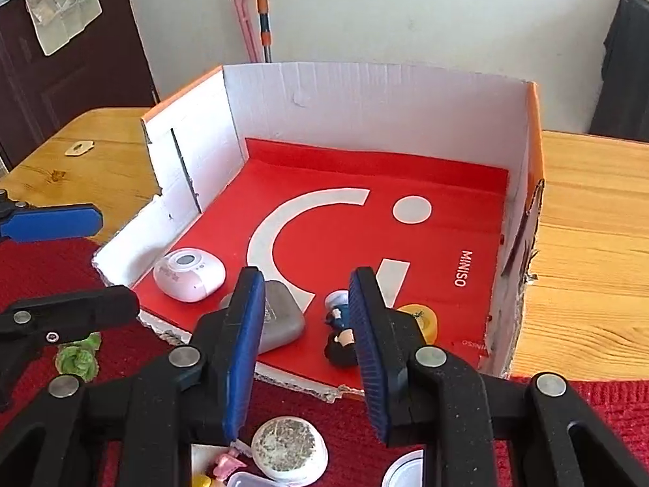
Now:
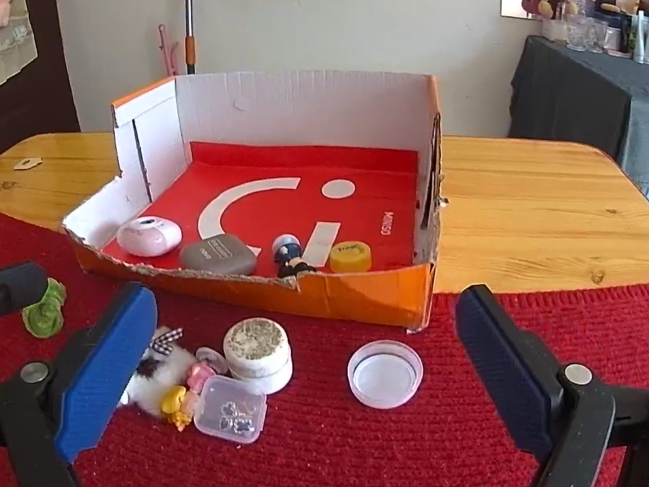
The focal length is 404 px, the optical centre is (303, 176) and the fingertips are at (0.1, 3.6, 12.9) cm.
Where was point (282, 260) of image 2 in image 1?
[334, 326]
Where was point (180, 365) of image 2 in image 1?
[208, 452]
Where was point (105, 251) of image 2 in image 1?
[140, 293]
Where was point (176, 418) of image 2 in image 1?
out of view
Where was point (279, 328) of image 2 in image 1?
[313, 433]
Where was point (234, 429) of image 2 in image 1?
out of view
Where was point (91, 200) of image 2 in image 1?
[126, 228]
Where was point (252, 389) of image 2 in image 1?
out of view
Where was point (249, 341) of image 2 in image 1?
[278, 447]
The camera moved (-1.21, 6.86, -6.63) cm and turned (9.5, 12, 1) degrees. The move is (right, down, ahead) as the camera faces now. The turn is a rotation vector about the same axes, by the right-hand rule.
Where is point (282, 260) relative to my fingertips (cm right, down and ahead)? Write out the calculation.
Match in image 1: (334, 326)
Lens distortion: small
Corrected for the turn = (334, 326) rotated by (-9.5, -12, -1) degrees = (251, 409)
Disparity in y = 409 - 260 = 149 px
Pixels from centre = 409 - 176 = 233 px
Depth = (focal length × move down - pixels from centre × move ahead) / disparity = (404 × 6.86 - 233 × (-6.63)) / 149 = (2771.44 - (-1544.79)) / 149 = 4316.23 / 149 = 29.0 cm
Right of the camera = (x - centre x) × depth / focal length = (282 - 303) × 29.0 / 404 = -1.5 cm
Down from the camera = (y - centre y) × depth / focal length = (260 - 176) × 29.0 / 404 = 6.0 cm
Offset = (right, down, depth) - fingertips = (-1.5, 6.0, 29.0) - (0.1, 3.6, 12.9) = (-1.6, 2.4, 16.1) cm
Would the fingertips close on that exact spot? no
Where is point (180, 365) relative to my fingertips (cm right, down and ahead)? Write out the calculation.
Match in image 1: (208, 452)
Lens distortion: too large to triangulate
Estimated depth ≈ 20.5 cm
Right of the camera ≈ -7.0 cm
Down from the camera ≈ 10.8 cm
Offset = (right, down, depth) - fingertips = (-7.0, 10.8, 20.5) - (0.1, 3.6, 12.9) = (-7.1, 7.2, 7.6) cm
Would the fingertips close on that exact spot? no
